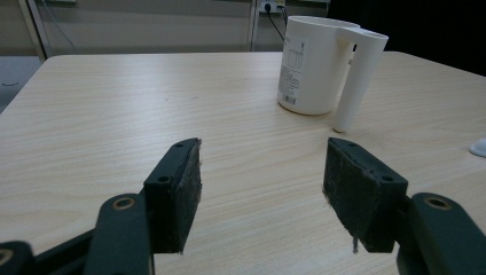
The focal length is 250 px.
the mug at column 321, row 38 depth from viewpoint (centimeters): 23.1
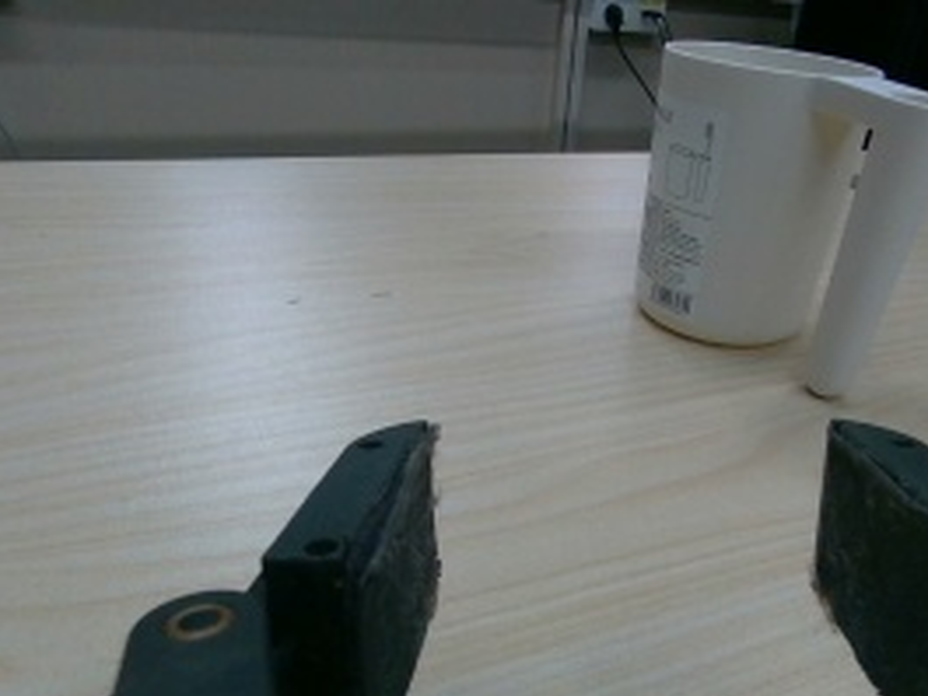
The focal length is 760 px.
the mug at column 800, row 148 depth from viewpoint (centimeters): 23.5
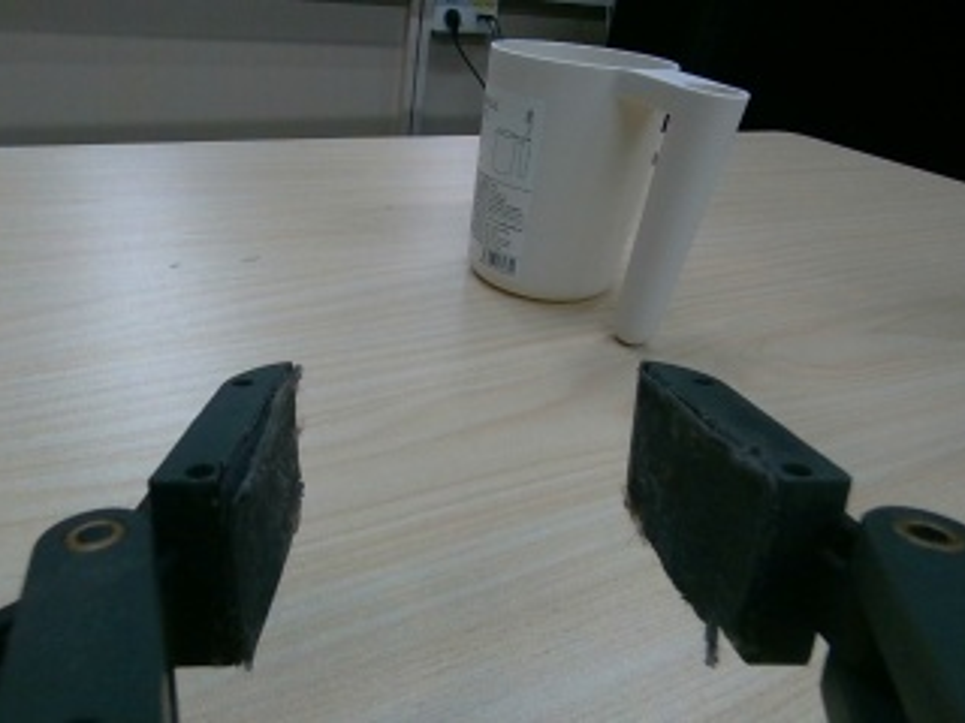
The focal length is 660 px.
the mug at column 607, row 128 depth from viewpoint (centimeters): 23.5
